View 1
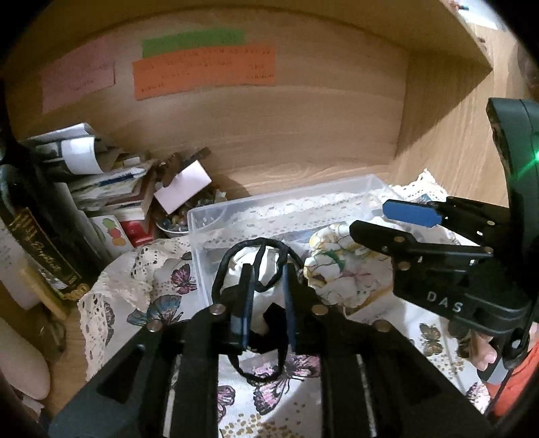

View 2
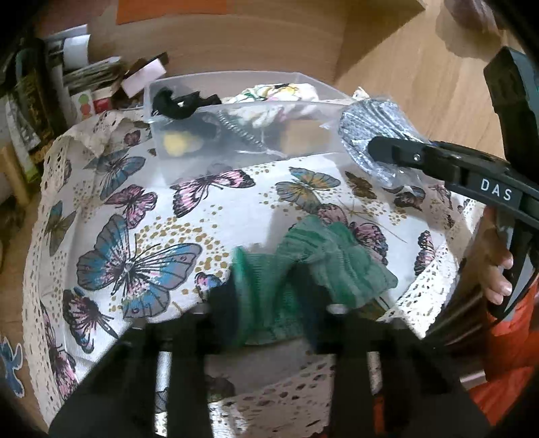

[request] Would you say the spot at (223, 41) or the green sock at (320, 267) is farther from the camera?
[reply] Depth comparison of the spot at (223, 41) and the green sock at (320, 267): the farther is the spot at (223, 41).
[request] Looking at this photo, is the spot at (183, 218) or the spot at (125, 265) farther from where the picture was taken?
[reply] Of the spot at (183, 218) and the spot at (125, 265), the one sitting further away is the spot at (183, 218).
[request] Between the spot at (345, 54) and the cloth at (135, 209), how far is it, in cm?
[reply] The actual distance between the cloth at (135, 209) and the spot at (345, 54) is close to 56.4 centimetres.
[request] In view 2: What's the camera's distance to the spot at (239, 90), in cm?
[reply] Measured from the camera, the spot at (239, 90) is 27.8 centimetres away.
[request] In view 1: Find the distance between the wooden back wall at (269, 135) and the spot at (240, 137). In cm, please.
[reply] Straight-line distance, the wooden back wall at (269, 135) to the spot at (240, 137): 4.8 centimetres.
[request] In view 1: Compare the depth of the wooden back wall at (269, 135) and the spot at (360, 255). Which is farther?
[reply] For the wooden back wall at (269, 135) versus the spot at (360, 255), the deeper object is the wooden back wall at (269, 135).
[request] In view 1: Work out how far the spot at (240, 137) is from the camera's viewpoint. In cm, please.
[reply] The range from the camera to the spot at (240, 137) is 30.1 centimetres.
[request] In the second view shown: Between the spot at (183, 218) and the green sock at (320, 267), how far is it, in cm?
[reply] Taking depth into account, the green sock at (320, 267) and the spot at (183, 218) are 10.7 centimetres apart.
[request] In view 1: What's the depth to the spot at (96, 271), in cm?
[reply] Relative to the camera, the spot at (96, 271) sits at a depth of 16.5 centimetres.
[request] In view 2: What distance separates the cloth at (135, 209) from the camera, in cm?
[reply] From the lens, the cloth at (135, 209) is about 14.9 centimetres away.
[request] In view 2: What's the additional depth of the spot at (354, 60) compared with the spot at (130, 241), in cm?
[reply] Along the optical axis, the spot at (354, 60) is offset behind the spot at (130, 241) by 24.3 centimetres.
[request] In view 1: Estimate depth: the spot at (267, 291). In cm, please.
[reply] Looking through the camera, the spot at (267, 291) is about 15.3 centimetres away.
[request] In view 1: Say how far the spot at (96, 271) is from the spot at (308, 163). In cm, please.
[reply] Measured point to point, the spot at (96, 271) and the spot at (308, 163) are 37.0 centimetres apart.
